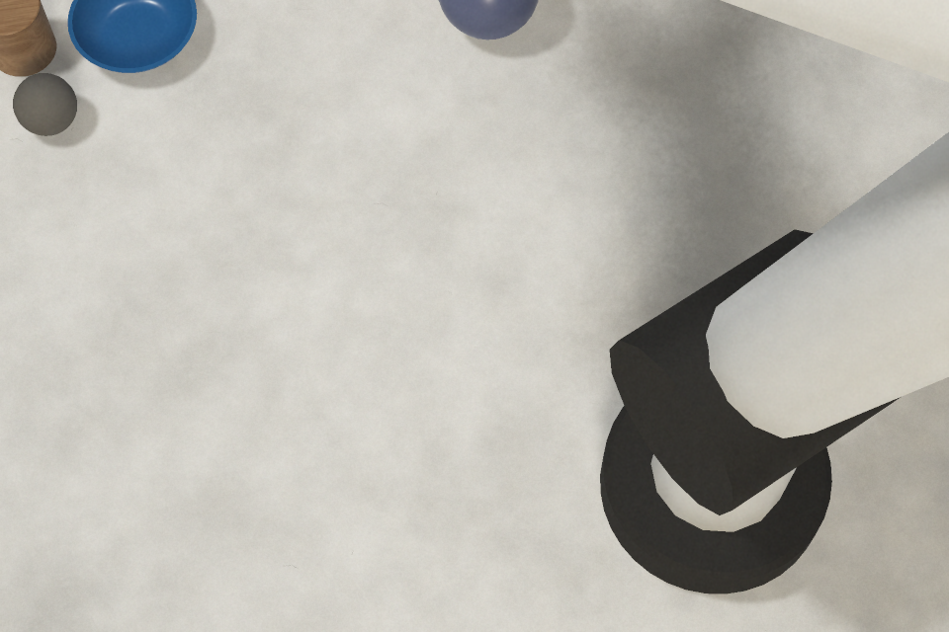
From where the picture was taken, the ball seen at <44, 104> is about 42.1 inches away.
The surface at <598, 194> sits 42.7 inches from the camera.
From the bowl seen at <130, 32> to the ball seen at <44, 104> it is 3.6 inches.
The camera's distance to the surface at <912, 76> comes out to 44.2 inches.
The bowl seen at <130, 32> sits 44.5 inches from the camera.
